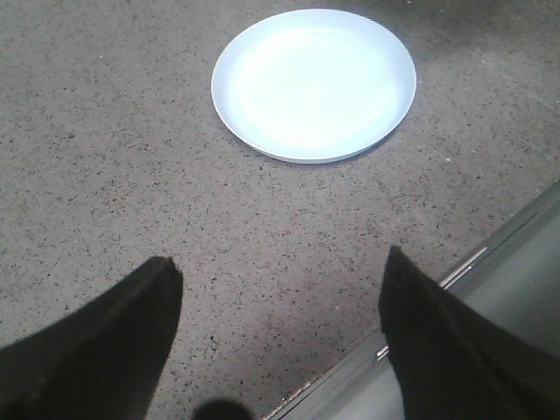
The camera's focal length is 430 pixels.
the spot at pixel (411, 227) camera depth - 32.8 cm
depth of the spot at pixel (423, 171) - 35.2 cm
depth to the spot at pixel (354, 329) - 29.3 cm
range to the spot at pixel (308, 384) - 27.8 cm
the spot at pixel (31, 208) z distance from camera - 36.2 cm
the spot at pixel (209, 313) depth (from camera) - 30.6 cm
